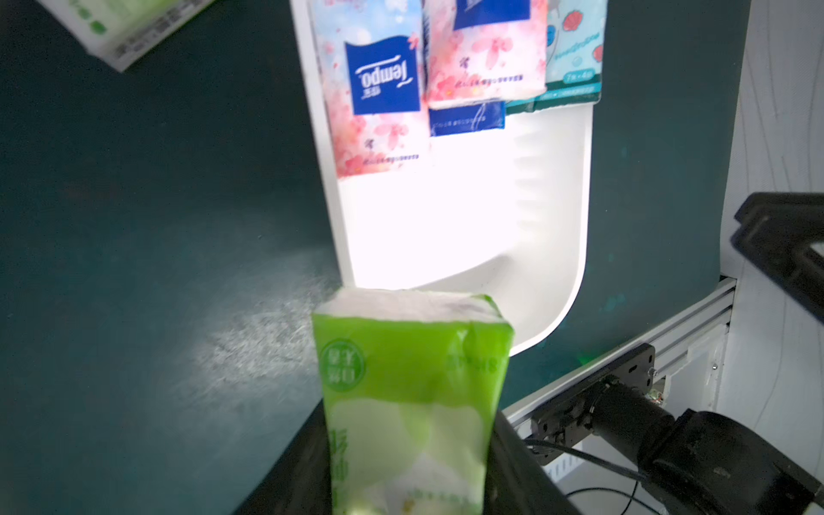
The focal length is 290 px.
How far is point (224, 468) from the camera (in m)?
0.20
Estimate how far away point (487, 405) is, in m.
0.07
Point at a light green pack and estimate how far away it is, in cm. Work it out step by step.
Location: (413, 351)
Edge pixels: (323, 401), (498, 401)
Apparent size = 498 - 323 = 175 px
Physical size ~ 4.0 cm
Distance = focal length * physical size / apparent size = 290 * 4.0 / 175 = 6.6 cm
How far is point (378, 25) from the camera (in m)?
0.12
